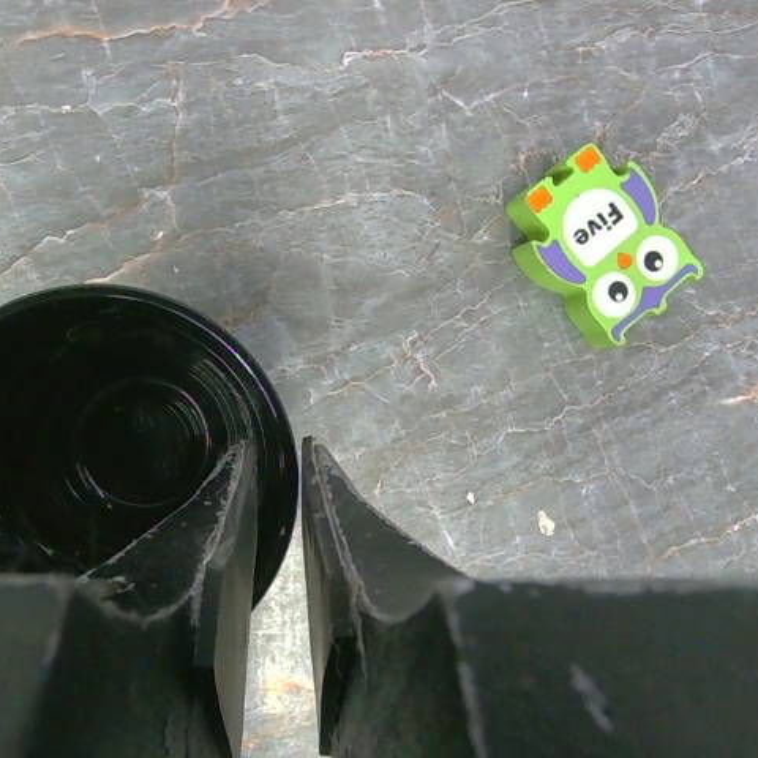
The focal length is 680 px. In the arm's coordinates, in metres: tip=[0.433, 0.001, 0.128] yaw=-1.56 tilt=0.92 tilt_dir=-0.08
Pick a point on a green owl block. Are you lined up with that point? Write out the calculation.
Green owl block: pixel (597, 253)
Where the gripper would land if lowered straight down: (273, 453)
Offset right in the image ≈ 0.133 m
Offset up in the image ≈ 0.068 m
Image right, in the arm's axes = (cos(yaw), sin(yaw)) = (cos(-1.56), sin(-1.56)) = (0.011, -1.000)
Image up, in the arm's axes = (-sin(yaw), cos(yaw)) = (1.000, 0.011)
Move = offset right × image right + offset up × image up = 0.133 × (0.011, -1.000) + 0.068 × (1.000, 0.011) = (0.069, -0.132) m
Goal = tip + move = (0.433, 0.001) + (0.069, -0.132) = (0.502, -0.131) m
Distance to move = √(0.069² + (-0.132)²) = 0.149 m
Lined up (within 0.02 m)? 0.149 ≥ 0.02, so no
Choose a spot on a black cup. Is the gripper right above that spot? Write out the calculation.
Black cup: pixel (86, 398)
Where the gripper would land if lowered straight down: (273, 453)
Offset right in the image ≈ -0.053 m
Offset up in the image ≈ 0.013 m
Image right, in the arm's axes = (cos(yaw), sin(yaw)) = (cos(-1.56), sin(-1.56)) = (0.011, -1.000)
Image up, in the arm's axes = (-sin(yaw), cos(yaw)) = (1.000, 0.011)
Move = offset right × image right + offset up × image up = -0.053 × (0.011, -1.000) + 0.013 × (1.000, 0.011) = (0.012, 0.053) m
Goal = tip + move = (0.433, 0.001) + (0.012, 0.053) = (0.445, 0.054) m
Distance to move = √(0.012² + 0.053²) = 0.054 m
Lined up (within 0.02 m)? 0.054 ≥ 0.02, so no
